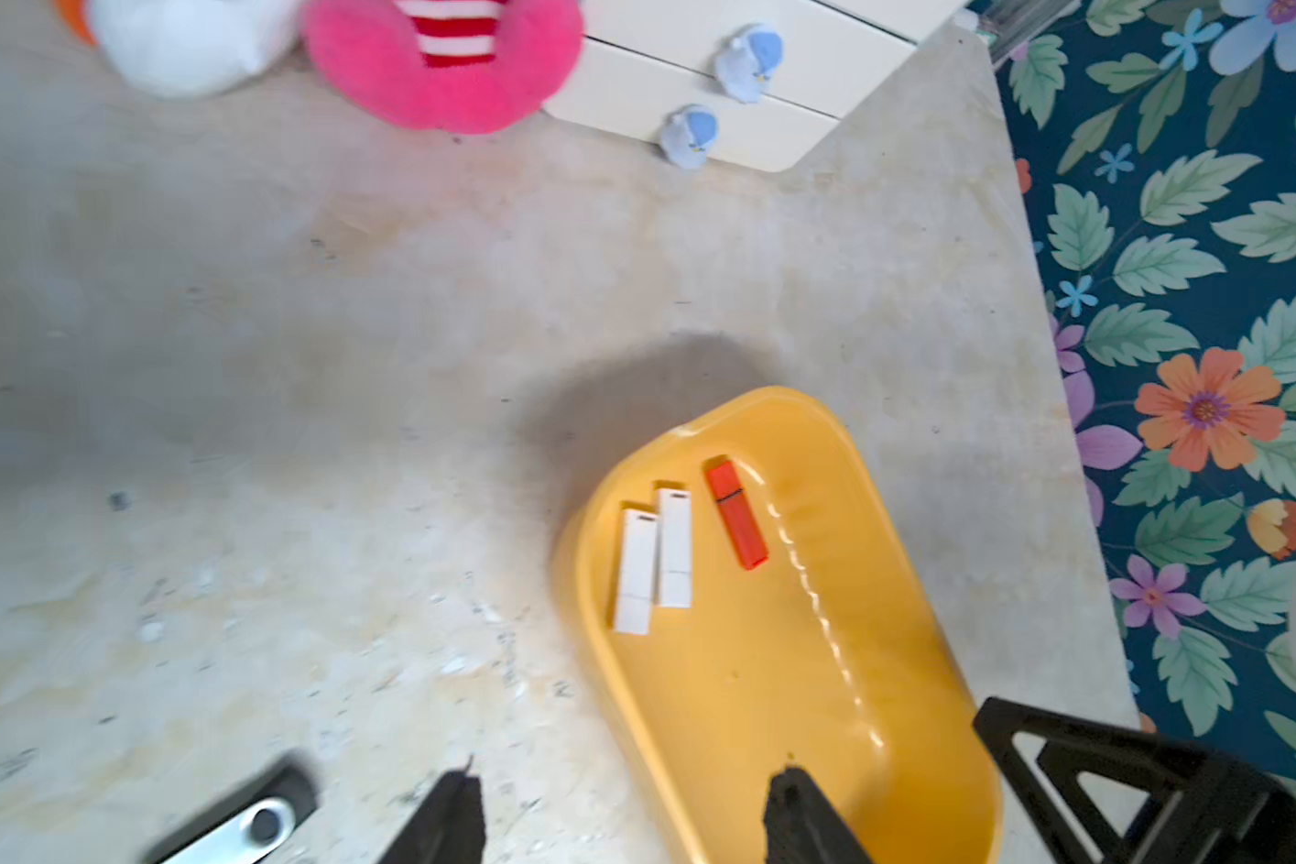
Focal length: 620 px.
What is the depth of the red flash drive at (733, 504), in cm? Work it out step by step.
True size ≈ 5.7 cm
Opposite edges: (717, 463), (757, 566)
Apparent size = sqrt((757 - 717)^2 + (566 - 463)^2) = 110 px
Distance from the camera = focal length * true size / apparent size = 620 * 5.7 / 110 = 32.1 cm
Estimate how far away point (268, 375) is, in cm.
25.4
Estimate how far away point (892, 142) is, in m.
0.483
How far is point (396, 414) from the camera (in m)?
0.273
